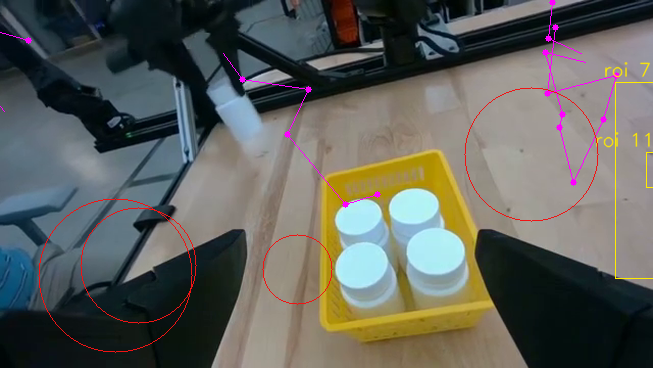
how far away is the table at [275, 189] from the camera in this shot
421 mm
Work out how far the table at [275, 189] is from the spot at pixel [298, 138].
107 mm
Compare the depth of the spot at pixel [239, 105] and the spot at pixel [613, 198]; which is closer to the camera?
the spot at pixel [613, 198]
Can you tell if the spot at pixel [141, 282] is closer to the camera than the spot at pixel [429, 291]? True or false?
true
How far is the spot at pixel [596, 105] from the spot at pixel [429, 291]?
319 mm
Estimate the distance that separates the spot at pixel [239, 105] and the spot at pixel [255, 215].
129 mm
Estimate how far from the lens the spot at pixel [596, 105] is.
359 mm
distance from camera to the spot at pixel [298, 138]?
495 mm
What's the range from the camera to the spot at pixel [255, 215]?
398 mm
